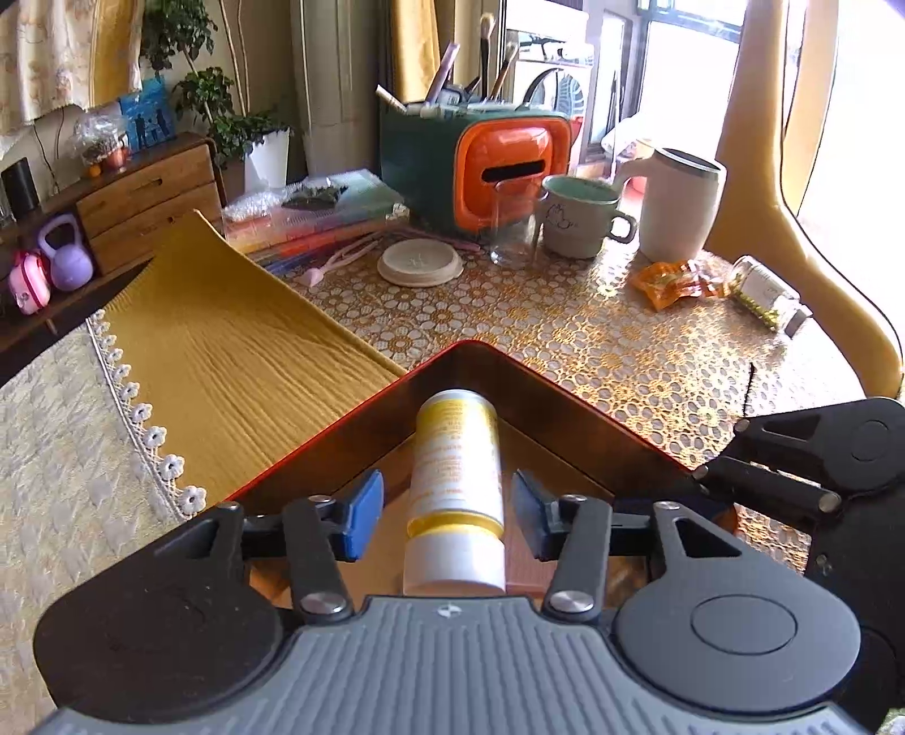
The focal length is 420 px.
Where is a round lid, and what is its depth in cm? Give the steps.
Position in the image: (418, 261)
Opposite edges: (377, 263), (462, 263)
Apparent size = 462 - 377 = 85 px
Actual size ~ 8.5 cm
Distance from the camera = focal length * actual size / apparent size = 420 * 8.5 / 85 = 42.0 cm
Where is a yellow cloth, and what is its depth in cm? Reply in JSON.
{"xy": [225, 362], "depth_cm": 31.4}
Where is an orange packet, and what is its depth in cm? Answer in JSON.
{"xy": [674, 282], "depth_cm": 38.3}
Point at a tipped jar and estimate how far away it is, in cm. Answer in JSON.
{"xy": [767, 292], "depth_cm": 35.7}
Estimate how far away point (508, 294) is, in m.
0.388
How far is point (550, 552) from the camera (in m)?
0.096
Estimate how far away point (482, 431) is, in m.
0.209
